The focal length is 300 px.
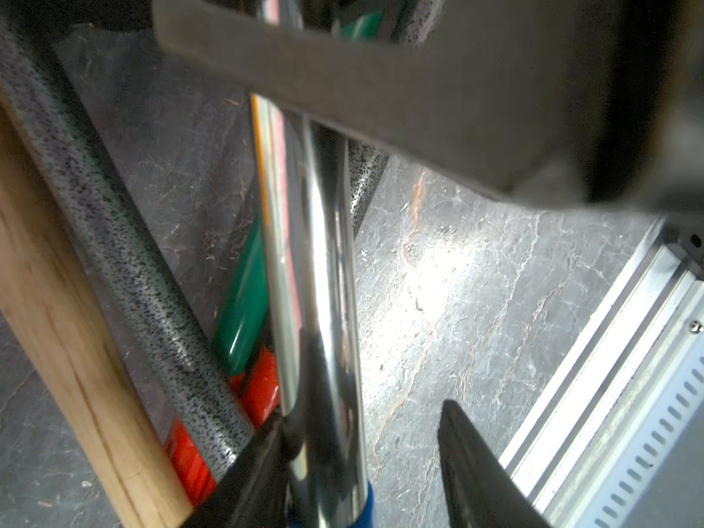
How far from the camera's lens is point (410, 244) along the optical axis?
0.178m

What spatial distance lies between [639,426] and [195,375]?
30.6 cm

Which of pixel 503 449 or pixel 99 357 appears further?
pixel 503 449

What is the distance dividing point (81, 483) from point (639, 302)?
367 millimetres

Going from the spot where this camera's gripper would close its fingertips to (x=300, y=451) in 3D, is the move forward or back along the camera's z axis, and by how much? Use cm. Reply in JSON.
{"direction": "back", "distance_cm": 2.0}

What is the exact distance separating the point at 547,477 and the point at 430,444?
9.9 centimetres

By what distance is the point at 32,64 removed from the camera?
0.373 feet

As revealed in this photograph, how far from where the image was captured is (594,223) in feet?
0.634

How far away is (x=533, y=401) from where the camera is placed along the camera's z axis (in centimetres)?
20.2

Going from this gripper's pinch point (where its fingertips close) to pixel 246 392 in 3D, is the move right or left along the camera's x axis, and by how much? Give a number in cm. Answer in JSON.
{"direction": "left", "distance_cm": 5.7}

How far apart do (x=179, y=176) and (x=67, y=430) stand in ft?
0.457

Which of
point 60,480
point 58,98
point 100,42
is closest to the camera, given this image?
point 58,98

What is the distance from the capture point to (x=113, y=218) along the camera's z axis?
0.121 meters

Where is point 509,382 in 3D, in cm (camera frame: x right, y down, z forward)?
(10.8, 7.5, 19.8)

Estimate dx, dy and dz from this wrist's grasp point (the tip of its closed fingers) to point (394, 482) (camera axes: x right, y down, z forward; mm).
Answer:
(23, 85, 98)

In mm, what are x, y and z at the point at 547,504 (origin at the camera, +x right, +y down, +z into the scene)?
(144, 166, 214)

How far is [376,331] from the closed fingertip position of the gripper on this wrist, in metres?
0.087

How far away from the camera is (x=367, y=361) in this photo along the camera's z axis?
0.183 meters

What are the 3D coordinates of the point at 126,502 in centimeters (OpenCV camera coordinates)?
(-9.4, 9.3, 12.9)

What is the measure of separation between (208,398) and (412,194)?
0.141 m

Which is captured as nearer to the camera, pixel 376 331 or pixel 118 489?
pixel 118 489

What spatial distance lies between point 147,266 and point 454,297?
162 millimetres

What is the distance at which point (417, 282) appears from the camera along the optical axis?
0.181 meters

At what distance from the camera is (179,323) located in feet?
0.418

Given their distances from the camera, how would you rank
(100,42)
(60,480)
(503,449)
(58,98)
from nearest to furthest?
1. (58,98)
2. (100,42)
3. (60,480)
4. (503,449)

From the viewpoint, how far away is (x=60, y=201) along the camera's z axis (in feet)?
0.392

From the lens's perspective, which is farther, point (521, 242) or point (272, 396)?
point (521, 242)
